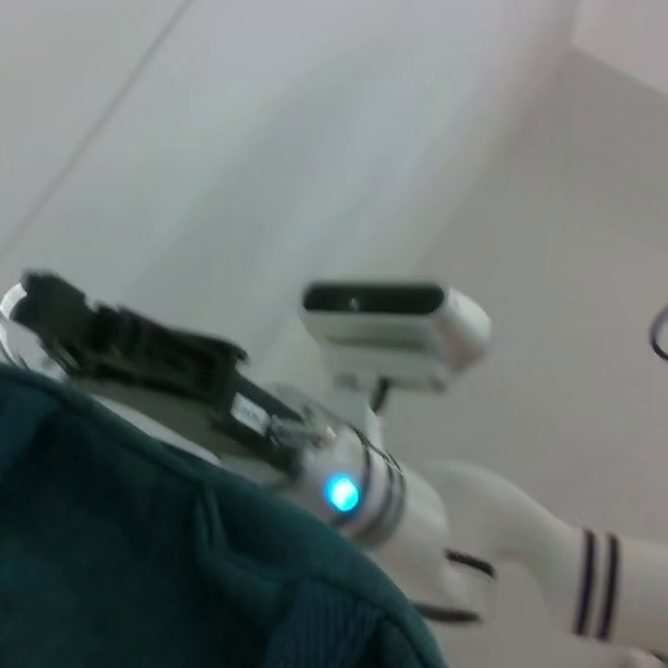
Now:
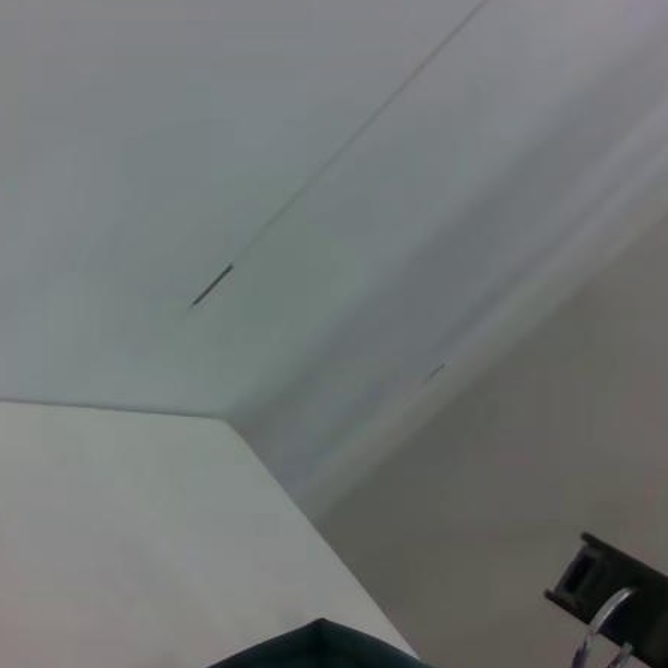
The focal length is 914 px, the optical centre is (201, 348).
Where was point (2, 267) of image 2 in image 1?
out of view
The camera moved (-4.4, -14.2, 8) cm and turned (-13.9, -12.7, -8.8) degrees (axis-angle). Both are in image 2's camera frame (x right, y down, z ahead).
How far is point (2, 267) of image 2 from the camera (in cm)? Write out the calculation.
In image 1: out of view, so can't triangulate
Depth ≈ 45.2 cm
